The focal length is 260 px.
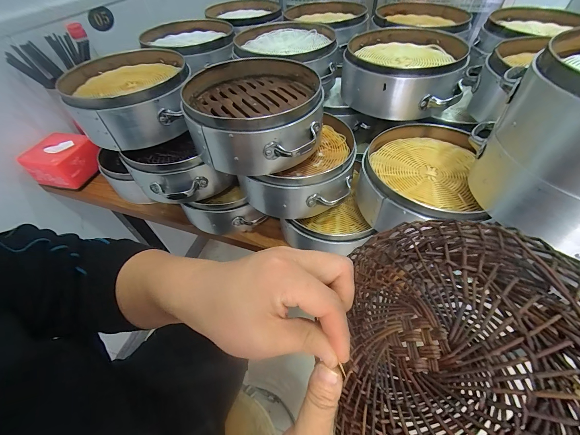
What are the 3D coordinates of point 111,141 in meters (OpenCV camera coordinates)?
(-0.265, -0.113, 0.379)

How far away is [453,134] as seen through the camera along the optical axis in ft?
1.357

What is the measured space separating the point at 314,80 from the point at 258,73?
0.345ft

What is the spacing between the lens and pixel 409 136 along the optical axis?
1.409 ft

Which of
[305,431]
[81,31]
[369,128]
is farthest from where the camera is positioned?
[81,31]

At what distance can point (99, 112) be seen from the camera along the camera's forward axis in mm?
345

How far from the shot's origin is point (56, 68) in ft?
1.751

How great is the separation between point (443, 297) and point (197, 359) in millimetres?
394

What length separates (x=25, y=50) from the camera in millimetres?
515

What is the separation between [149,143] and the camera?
396mm

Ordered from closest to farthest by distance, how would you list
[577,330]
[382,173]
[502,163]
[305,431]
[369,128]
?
[577,330], [305,431], [502,163], [382,173], [369,128]

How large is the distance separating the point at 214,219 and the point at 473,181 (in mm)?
387

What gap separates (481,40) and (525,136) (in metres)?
0.402

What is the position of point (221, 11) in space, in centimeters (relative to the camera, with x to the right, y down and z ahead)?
(-18.5, -55.4, 68.8)

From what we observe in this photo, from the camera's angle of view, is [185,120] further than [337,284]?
Yes

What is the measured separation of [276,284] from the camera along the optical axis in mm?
159

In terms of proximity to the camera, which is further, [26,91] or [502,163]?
[26,91]

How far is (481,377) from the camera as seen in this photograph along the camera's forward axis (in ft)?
0.424

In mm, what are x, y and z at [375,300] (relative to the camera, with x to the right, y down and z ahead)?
(62, 61, 188)

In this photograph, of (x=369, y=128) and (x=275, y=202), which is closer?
(x=275, y=202)

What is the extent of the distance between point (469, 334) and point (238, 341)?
13.4cm

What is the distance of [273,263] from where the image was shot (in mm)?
163

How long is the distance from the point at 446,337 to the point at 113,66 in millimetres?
611
